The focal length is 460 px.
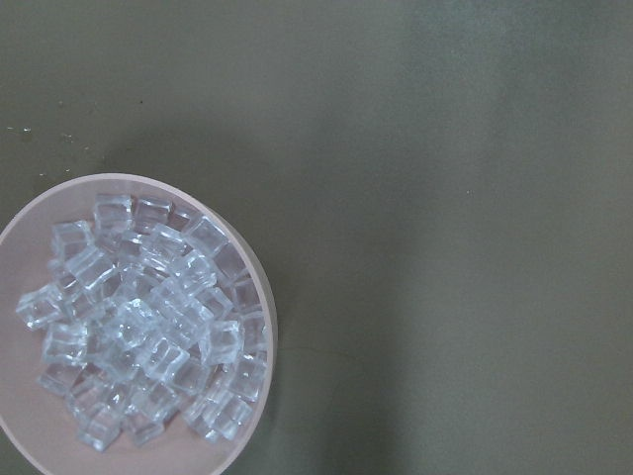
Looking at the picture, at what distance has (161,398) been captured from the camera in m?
0.32

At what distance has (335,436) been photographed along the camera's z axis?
346 mm

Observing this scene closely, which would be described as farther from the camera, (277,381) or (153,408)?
(277,381)

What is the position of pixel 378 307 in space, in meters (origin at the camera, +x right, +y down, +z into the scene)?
(0.046, 0.053, 0.338)

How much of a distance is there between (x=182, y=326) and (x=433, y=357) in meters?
0.18

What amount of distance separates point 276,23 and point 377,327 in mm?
241

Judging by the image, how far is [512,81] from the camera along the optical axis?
316 millimetres

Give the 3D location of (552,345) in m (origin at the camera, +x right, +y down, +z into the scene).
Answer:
(0.164, 0.076, 0.316)

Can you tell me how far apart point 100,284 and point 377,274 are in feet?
0.64

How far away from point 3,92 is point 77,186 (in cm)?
19.5

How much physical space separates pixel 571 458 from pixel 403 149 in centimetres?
24.6

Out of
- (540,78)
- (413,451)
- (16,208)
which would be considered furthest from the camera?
(16,208)

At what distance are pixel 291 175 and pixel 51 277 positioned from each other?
7.32 inches

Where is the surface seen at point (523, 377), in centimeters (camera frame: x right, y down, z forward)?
(14.6, 10.0, 32.0)

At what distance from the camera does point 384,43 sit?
332 millimetres

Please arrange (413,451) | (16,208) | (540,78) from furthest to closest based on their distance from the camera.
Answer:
(16,208), (413,451), (540,78)

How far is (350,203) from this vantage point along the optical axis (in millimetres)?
339

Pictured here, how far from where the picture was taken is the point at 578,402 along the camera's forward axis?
0.31 metres

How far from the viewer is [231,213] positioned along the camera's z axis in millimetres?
358

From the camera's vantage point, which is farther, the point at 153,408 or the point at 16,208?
the point at 16,208

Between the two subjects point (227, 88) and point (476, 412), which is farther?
point (227, 88)

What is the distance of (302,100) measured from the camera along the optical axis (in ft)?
1.13

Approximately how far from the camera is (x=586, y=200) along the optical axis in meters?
0.31
